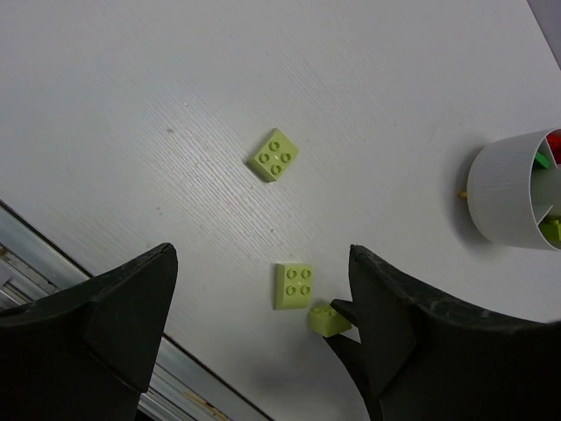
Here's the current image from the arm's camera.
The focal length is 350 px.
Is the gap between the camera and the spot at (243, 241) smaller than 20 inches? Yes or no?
yes
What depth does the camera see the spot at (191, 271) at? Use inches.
12.5 inches
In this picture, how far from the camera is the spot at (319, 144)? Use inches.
14.8 inches
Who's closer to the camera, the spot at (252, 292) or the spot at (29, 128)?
the spot at (29, 128)
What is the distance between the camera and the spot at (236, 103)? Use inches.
13.2 inches
